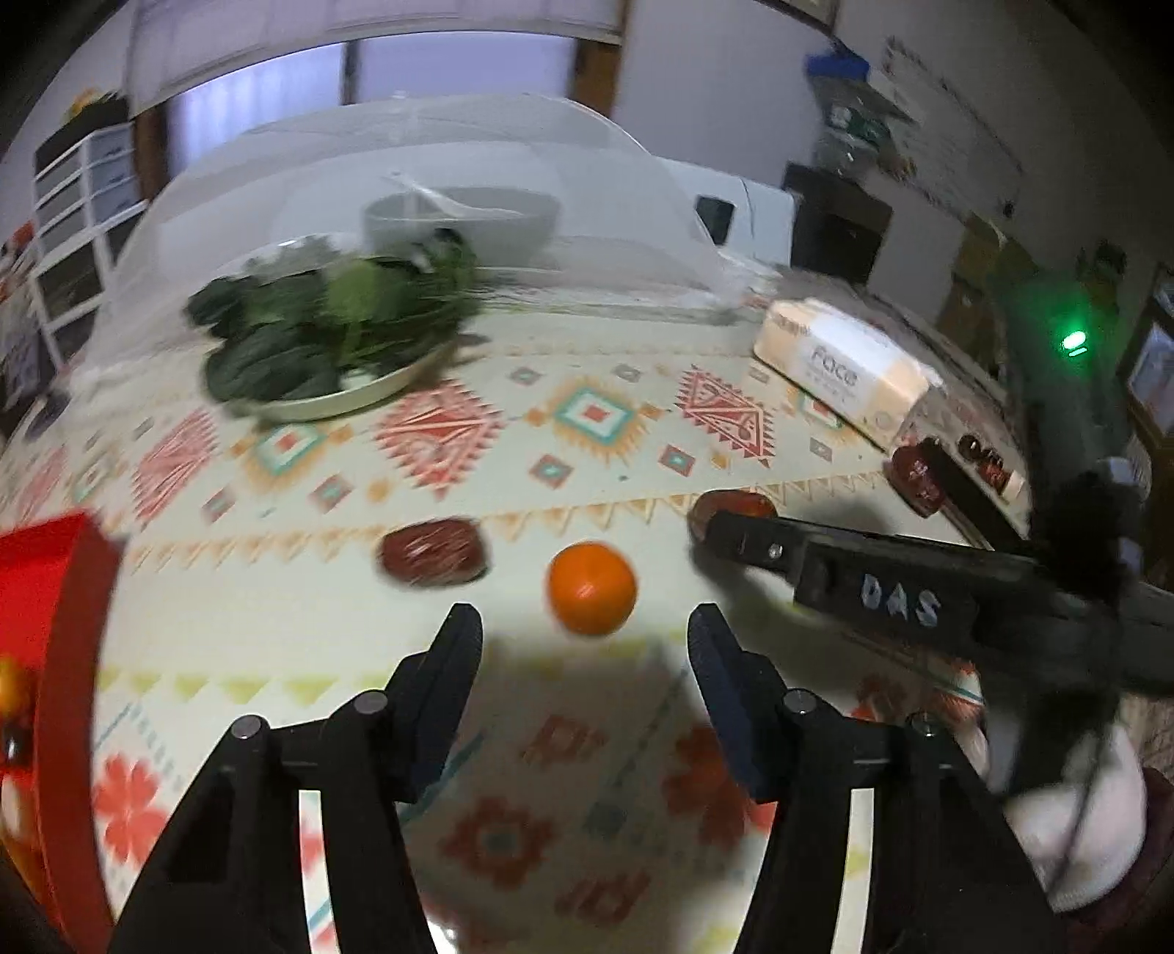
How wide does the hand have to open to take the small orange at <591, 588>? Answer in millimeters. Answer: 33
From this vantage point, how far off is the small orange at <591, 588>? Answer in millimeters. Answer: 153
